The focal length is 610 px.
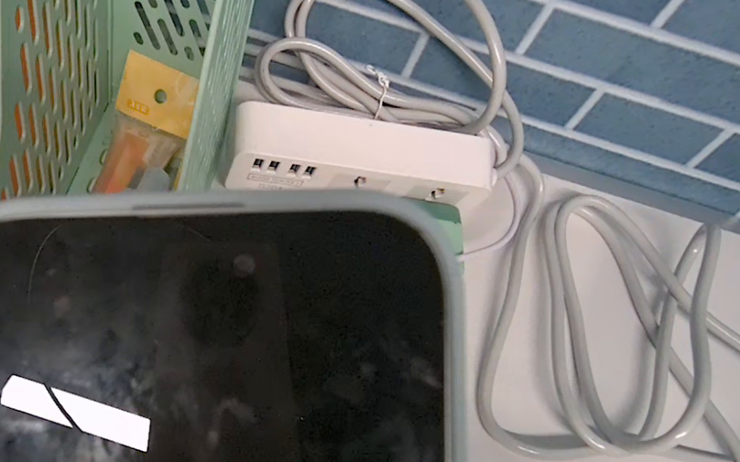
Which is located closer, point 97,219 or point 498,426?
point 97,219

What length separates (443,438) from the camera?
8.3 centimetres

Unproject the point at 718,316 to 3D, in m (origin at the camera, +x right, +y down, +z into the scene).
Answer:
(0.216, 0.057, 0.477)

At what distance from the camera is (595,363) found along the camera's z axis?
0.419 m

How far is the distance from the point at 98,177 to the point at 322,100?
0.560ft

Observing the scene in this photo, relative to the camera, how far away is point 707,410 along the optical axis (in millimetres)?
419

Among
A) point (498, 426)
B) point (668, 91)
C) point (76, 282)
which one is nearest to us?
point (76, 282)

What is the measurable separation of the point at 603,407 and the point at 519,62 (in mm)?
224

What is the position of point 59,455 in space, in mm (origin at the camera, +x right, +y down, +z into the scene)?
(-40, 27, 71)

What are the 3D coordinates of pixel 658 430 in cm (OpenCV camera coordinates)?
(16.1, 11.3, 40.9)

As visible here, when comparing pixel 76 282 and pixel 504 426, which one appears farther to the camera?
pixel 504 426

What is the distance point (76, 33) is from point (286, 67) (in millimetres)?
168

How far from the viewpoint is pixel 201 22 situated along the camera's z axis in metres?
0.356

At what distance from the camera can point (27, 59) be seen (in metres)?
0.246

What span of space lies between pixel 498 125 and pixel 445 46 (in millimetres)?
76

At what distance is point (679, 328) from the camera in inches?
18.02

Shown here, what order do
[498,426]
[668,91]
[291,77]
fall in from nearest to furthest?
[498,426], [291,77], [668,91]

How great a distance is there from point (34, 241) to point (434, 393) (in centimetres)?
5.6

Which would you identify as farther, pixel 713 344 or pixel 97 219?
pixel 713 344

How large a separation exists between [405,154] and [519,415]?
156 millimetres

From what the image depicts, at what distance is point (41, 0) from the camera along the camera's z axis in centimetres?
24.8

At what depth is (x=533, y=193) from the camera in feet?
1.548

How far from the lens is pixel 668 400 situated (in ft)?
1.395
